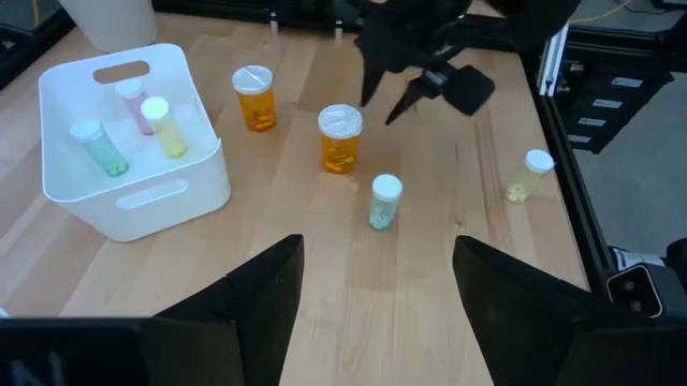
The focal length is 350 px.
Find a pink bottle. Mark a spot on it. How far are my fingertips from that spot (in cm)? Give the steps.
Where the fingertips would meet: pixel (378, 257), depth: about 11.0 cm
Pink bottle: pixel (130, 90), depth: about 36.7 cm
Forward = object depth - fingertip depth = 36.7 - 11.0 = 25.7 cm
Right of the fingertips: about -24.1 cm
Down from the fingertips: about -13.2 cm
Distance = sqrt(forward^2 + right^2 + down^2) = sqrt(25.7^2 + (-24.1)^2 + (-13.2)^2) = 37.6 cm
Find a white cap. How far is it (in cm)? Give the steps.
Pixel: (339, 119)
Edges: (318, 121), (362, 121)
Span in pixels = 362 - 318 = 44 px
Physical span: about 4.5 cm
Depth = focal length * physical span / span in pixels = 350 * 4.5 / 44 = 35.8 cm
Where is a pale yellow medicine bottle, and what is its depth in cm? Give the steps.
Pixel: (156, 110)
Edges: (149, 97), (182, 155)
Span in pixels = sqrt((182 - 149)^2 + (155 - 97)^2) = 67 px
Physical span: about 7.0 cm
Depth = focal length * physical span / span in pixels = 350 * 7.0 / 67 = 36.6 cm
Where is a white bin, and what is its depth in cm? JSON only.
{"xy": [170, 189], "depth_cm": 30.2}
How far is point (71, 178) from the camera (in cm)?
31.2
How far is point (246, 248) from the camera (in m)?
0.34
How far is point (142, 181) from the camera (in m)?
0.28
